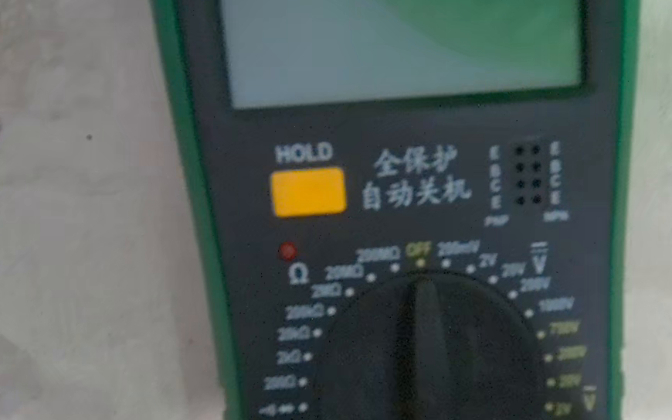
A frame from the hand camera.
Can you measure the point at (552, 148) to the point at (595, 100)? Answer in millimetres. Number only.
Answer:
11
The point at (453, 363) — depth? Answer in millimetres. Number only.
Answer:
90
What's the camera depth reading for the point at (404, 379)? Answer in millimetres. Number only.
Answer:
90
